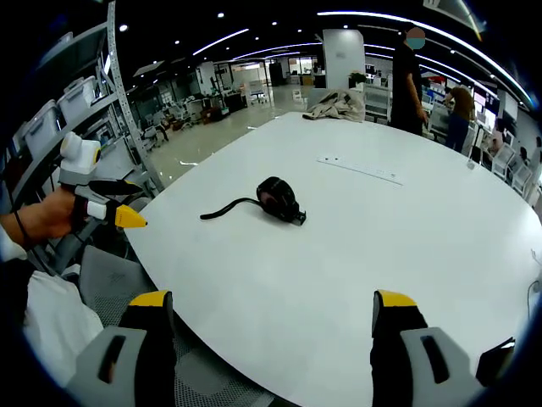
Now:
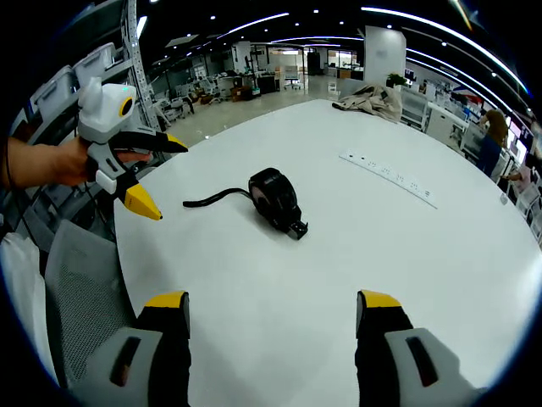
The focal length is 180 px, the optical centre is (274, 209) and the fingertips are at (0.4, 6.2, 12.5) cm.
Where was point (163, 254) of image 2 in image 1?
[190, 261]
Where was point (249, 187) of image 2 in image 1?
[257, 194]
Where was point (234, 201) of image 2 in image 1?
[244, 207]
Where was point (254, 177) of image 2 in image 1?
[261, 185]
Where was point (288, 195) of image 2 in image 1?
[289, 193]
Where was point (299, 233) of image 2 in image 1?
[300, 220]
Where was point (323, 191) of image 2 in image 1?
[311, 189]
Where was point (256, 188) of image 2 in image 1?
[264, 193]
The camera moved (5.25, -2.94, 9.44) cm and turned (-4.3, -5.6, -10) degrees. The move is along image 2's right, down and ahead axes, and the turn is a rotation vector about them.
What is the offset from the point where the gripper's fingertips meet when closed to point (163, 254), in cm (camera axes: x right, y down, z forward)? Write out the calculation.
In image 1: (190, 261)
Lens distortion: too large to triangulate
Estimated depth: about 27.9 cm
Right of the camera: about -20.4 cm
Down from the camera: about 8.4 cm
Offset = (right, down, depth) - fingertips = (-20.4, 8.4, 27.9) - (0.4, 6.2, 12.5) = (-20.8, 2.2, 15.4) cm
Is that point where the fingertips would close? no
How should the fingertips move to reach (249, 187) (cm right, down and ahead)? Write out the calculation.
In image 1: (257, 194)
Lens distortion: small
With the camera's turn undone = (257, 194) rotated by (4.3, 5.6, 10) degrees = (279, 179)
Parallax in x = 279 - 249 = 30 px
Pixels from centre = 279 - 274 = 5 px
Depth = (focal length * move right - pixels from centre * move ahead) / parallax = (180 * 5.25 - 5 * 9.44) / 30 = (945 - 47.2) / 30 = 897.8 / 30 = 29.9 cm
Right of the camera = (x - centre x) * depth / focal length = (249 - 274) * 29.9 / 180 = -4.2 cm
Down from the camera = (y - centre y) * depth / focal length = (187 - 209) * 29.9 / 180 = -3.7 cm
Offset = (right, down, depth) - fingertips = (-4.2, -3.7, 29.9) - (0.4, 6.2, 12.5) = (-4.6, -9.9, 17.4) cm
Is that point where the fingertips would close? no
